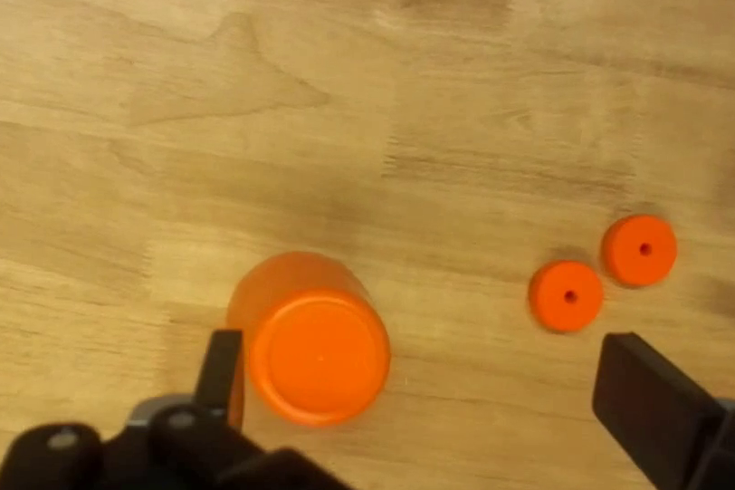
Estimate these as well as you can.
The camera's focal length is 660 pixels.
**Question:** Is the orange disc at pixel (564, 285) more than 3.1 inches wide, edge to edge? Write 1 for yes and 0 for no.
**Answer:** 0

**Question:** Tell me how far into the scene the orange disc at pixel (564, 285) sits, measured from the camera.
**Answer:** 13.6 inches

